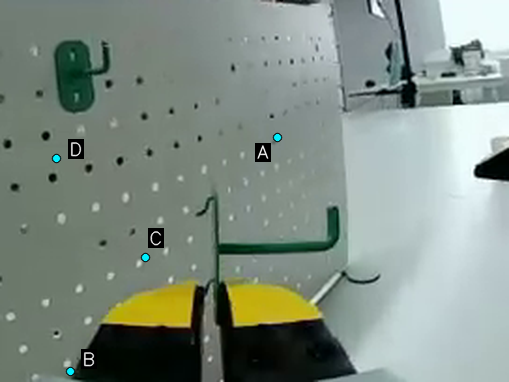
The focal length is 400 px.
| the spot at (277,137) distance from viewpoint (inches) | 15.8 |
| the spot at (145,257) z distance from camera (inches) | 11.1 |
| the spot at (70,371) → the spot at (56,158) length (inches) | 6.0 |
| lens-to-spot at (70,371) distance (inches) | 9.4 |
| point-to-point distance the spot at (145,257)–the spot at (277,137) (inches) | 7.4 |
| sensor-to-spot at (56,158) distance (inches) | 8.5 |
